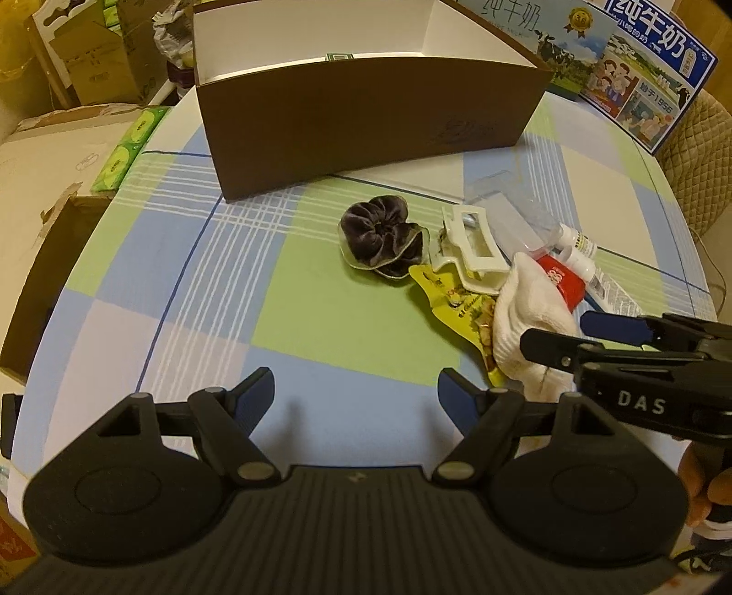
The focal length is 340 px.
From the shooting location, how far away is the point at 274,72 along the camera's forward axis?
187mm

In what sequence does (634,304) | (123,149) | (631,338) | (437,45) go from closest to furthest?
(631,338) < (634,304) < (437,45) < (123,149)

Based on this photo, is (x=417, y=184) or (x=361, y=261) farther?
(x=417, y=184)

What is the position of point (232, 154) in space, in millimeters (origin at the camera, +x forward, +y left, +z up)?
(235, 97, 107)

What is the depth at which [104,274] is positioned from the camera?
0.237 m

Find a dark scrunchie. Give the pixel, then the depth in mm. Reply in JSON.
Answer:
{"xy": [379, 235], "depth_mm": 246}

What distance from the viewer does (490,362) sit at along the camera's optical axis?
231 millimetres

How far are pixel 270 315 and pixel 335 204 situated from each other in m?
0.116

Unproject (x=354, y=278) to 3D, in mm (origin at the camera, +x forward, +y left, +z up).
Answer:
(263, 3, 12)

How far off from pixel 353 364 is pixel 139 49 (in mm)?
1127

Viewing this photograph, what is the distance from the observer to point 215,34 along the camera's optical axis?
308 mm

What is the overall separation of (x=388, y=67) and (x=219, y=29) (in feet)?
0.884

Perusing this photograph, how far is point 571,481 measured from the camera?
5.0cm

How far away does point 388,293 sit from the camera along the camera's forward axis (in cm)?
26.0

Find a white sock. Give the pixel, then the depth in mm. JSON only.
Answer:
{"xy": [512, 337], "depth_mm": 215}

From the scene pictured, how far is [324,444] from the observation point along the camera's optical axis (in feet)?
0.677

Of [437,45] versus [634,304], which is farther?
[437,45]

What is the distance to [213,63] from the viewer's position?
1.142ft

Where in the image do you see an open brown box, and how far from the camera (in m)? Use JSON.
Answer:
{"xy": [366, 119], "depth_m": 0.258}

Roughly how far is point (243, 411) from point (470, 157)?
34.6 centimetres

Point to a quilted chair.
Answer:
[705, 169]
